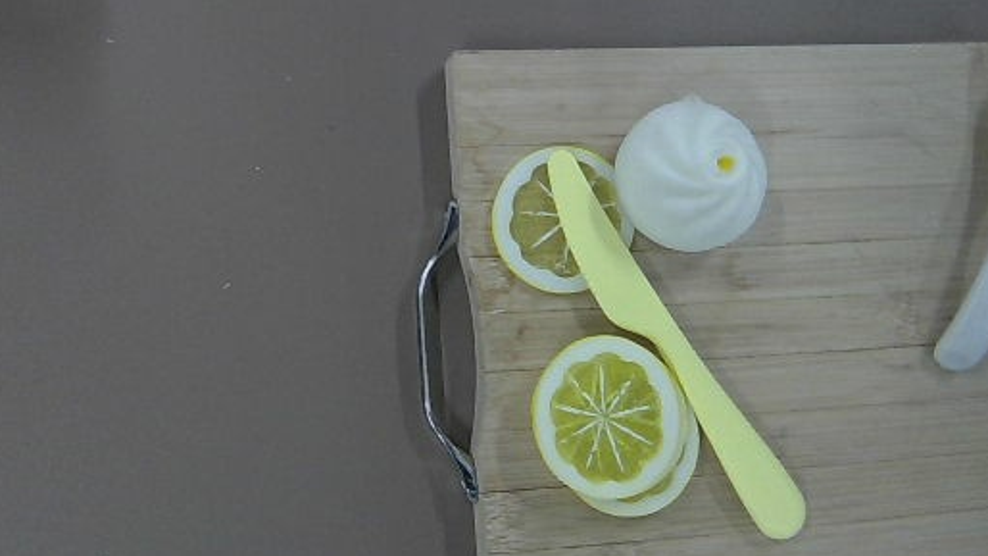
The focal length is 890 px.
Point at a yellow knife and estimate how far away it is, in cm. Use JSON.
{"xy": [765, 487], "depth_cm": 34.7}
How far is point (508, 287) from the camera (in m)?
0.352
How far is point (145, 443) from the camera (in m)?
0.336
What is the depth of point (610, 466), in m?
0.331
